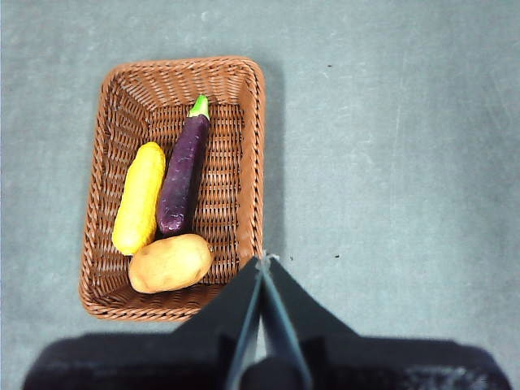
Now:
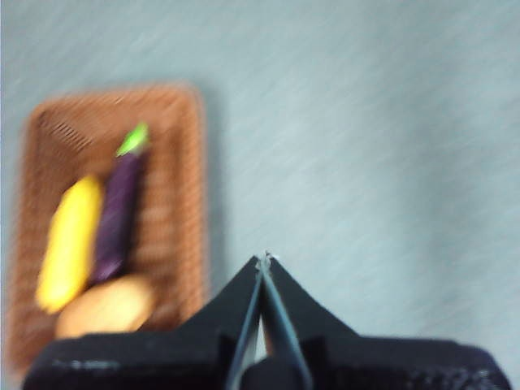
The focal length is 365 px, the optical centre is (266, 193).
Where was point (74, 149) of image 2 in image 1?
[144, 112]
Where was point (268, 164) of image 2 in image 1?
[324, 140]
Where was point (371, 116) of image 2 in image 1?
[432, 100]
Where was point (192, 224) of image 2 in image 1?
[250, 190]
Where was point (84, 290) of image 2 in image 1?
[151, 240]
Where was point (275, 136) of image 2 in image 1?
[333, 113]
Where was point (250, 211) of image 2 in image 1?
[303, 184]
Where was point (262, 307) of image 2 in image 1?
on the gripper
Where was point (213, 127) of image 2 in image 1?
[273, 101]
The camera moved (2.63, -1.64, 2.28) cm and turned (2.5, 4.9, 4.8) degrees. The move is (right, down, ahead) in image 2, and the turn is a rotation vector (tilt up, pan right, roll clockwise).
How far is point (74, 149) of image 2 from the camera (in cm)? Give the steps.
Same point in image 1: (144, 112)
Lens distortion: small
With the camera's turn undone = (144, 112) rotated by (-2.5, -4.9, -4.8) degrees = (103, 138)
Disparity in x = 103 - 74 = 29 px
Pixels from centre = 103 - 266 = -163 px
Depth = (focal length × move right - pixels from centre × move ahead) / disparity = (365 × 2.63 - (-163) × 2.28) / 29 = (959.95 - (-371.64)) / 29 = 1331.59 / 29 = 45.9 cm
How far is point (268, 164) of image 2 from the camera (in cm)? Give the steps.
Same point in image 1: (324, 140)
Lens distortion: small
With the camera's turn undone = (324, 140) rotated by (-2.5, -4.9, -4.8) degrees = (288, 153)
Disparity in x = 288 - 268 = 20 px
Pixels from centre = 288 - 266 = 22 px
Depth = (focal length × move right - pixels from centre × move ahead) / disparity = (365 × 2.63 - 22 × 2.28) / 20 = (959.95 - 50.16) / 20 = 909.79 / 20 = 45.5 cm
